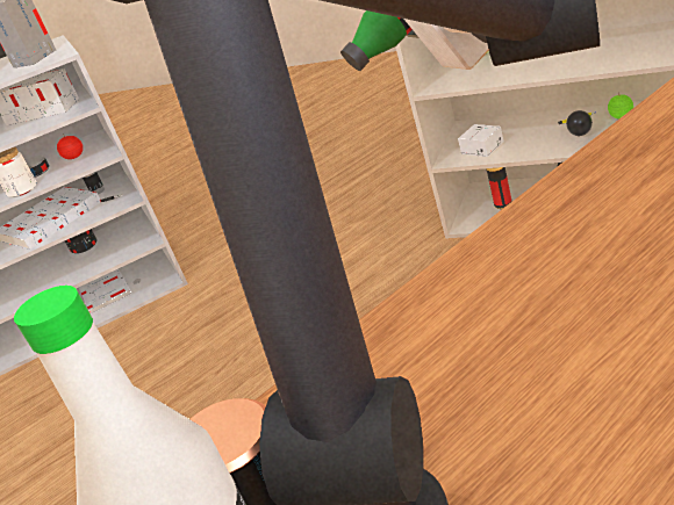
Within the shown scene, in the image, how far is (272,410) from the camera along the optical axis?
0.526m

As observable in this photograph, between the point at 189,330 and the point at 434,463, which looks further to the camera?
the point at 189,330

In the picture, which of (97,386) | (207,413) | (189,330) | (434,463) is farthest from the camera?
(189,330)

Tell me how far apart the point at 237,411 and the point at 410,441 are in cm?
13.3

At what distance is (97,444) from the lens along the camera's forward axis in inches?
16.23

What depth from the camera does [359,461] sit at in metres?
0.494

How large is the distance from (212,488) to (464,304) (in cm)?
41.3

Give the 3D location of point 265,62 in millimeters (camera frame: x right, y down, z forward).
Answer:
(-36, -97, 420)

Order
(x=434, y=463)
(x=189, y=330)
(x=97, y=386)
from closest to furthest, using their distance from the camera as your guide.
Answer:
(x=97, y=386) < (x=434, y=463) < (x=189, y=330)

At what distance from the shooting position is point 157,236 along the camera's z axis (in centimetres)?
248.2

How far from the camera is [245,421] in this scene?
0.578 metres

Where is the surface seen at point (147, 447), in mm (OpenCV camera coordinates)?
(-94, 97, 417)

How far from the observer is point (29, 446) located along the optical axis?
6.798 ft

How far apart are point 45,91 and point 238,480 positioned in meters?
1.905

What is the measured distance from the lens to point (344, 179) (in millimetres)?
2805

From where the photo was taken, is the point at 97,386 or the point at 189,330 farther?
the point at 189,330

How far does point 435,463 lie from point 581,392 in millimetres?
133

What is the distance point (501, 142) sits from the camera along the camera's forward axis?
219.4 cm

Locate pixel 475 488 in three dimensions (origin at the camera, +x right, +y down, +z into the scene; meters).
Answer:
(0.104, 0.176, 0.609)

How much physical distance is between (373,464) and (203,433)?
10.5 centimetres

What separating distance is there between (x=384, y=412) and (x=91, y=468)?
0.170 meters

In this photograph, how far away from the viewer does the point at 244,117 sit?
16.61 inches
